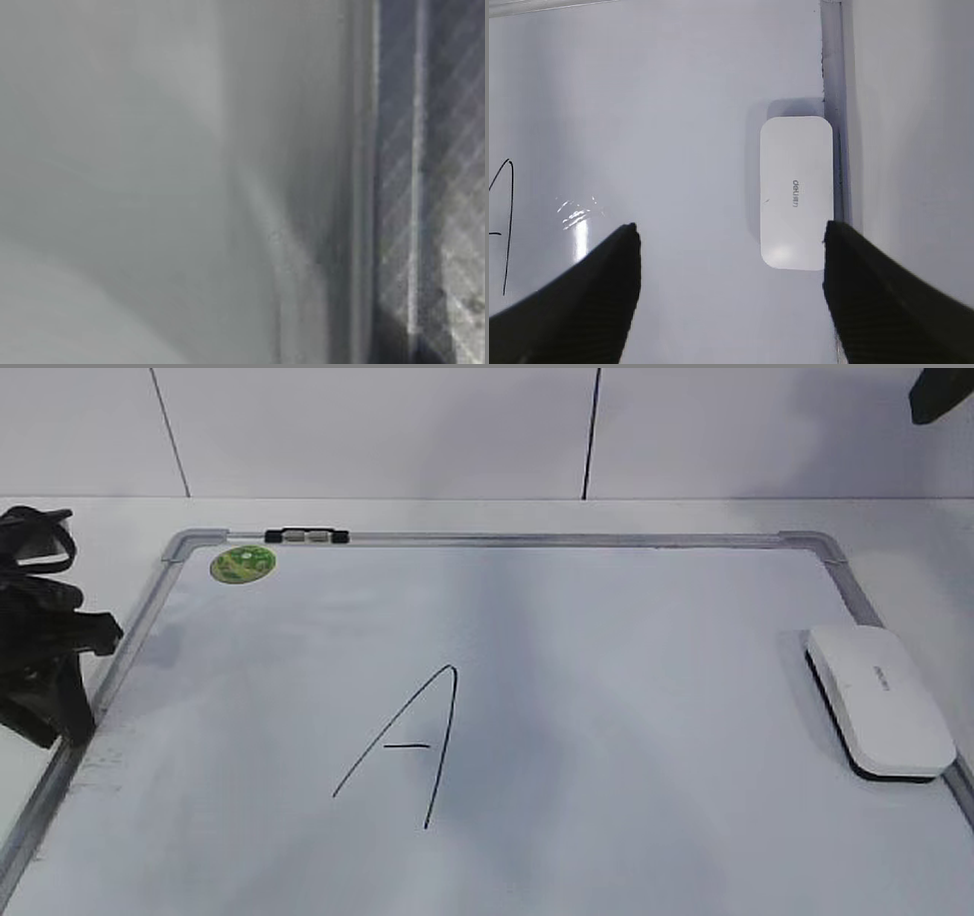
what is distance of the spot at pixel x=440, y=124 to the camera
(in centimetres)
11.0 centimetres.
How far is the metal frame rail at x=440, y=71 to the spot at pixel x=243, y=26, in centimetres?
2.5 centimetres.
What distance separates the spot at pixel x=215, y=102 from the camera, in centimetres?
11.3 centimetres.
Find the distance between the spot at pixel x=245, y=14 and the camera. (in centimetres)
11.0 centimetres.
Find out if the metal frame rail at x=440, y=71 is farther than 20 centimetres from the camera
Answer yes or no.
No.
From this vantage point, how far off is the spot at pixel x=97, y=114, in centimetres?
11.3 centimetres.
